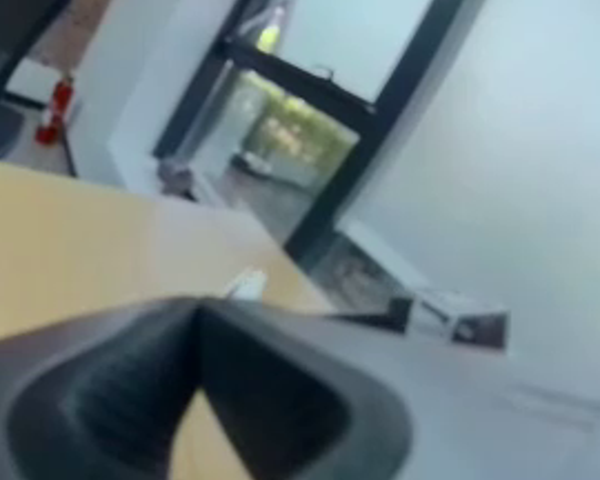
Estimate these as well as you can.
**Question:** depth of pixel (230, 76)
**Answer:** 57.4 inches

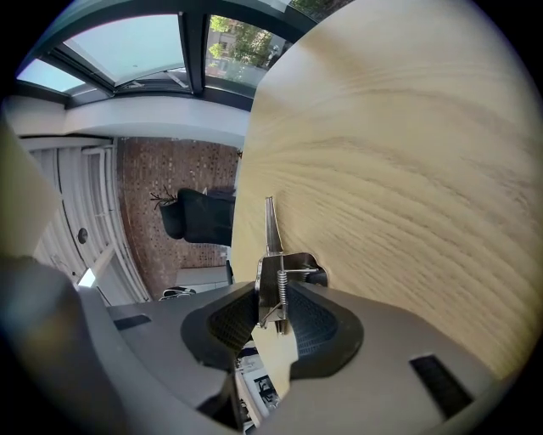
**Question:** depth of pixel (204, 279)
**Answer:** 95.1 inches

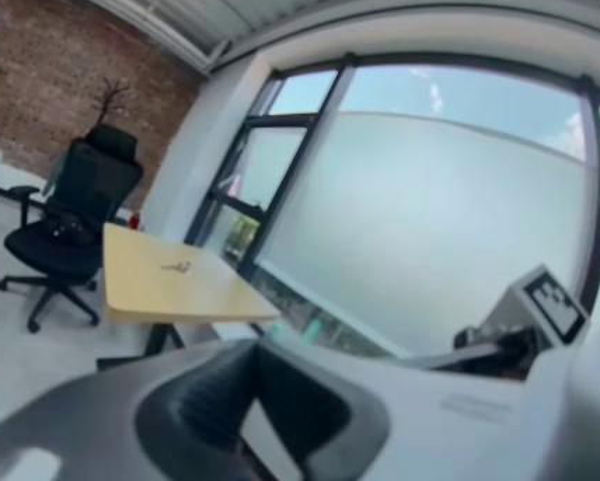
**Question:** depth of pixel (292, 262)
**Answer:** 54.5 inches

